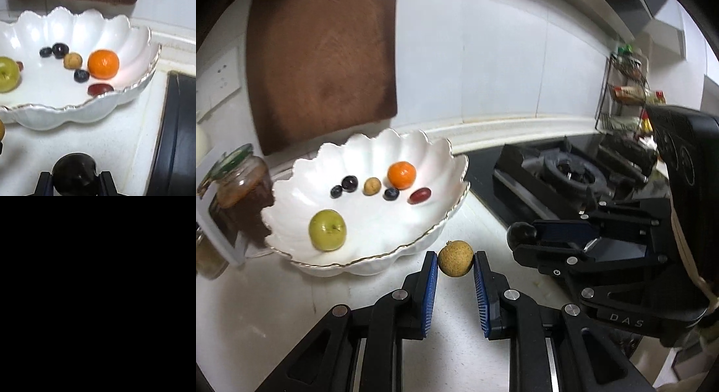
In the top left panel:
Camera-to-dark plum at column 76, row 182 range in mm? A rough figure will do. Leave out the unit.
111
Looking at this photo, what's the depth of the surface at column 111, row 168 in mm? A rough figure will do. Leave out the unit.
205
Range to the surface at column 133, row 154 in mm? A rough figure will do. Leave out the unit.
220
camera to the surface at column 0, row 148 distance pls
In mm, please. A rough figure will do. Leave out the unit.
119
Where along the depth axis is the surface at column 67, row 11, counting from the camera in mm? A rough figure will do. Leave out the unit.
385
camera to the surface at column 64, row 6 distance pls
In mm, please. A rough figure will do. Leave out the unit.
403
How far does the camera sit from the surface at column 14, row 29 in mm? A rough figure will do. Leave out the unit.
358
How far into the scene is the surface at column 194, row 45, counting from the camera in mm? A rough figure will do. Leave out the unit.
352
